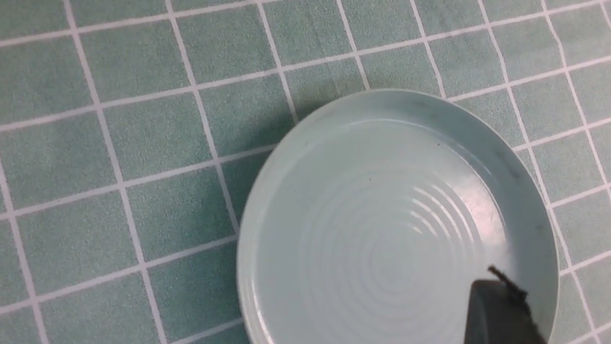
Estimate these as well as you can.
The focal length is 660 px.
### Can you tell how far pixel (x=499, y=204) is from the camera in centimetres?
38.8 centimetres.

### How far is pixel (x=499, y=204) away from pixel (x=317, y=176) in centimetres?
11.4 centimetres.

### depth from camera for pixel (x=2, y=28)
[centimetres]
31.1 centimetres.

